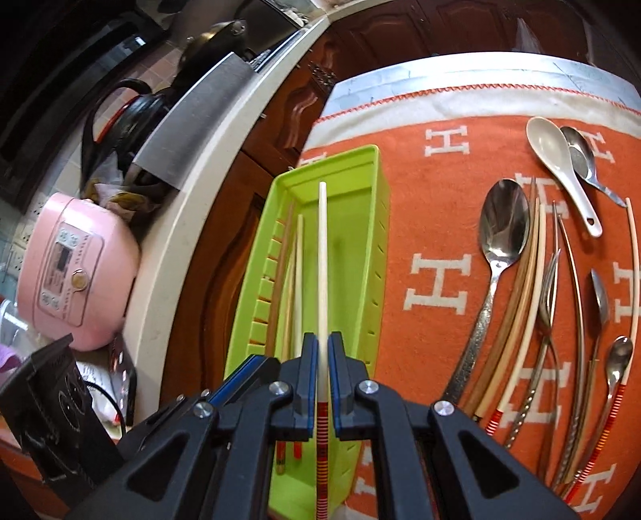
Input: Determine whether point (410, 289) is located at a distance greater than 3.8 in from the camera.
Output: Yes.
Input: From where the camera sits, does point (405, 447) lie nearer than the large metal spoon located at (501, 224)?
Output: Yes.
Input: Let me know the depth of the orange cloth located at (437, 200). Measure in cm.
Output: 18.2 cm.
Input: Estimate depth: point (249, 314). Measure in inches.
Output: 8.2 in.
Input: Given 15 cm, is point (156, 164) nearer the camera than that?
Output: No.
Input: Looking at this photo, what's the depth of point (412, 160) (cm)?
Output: 20.9 cm.
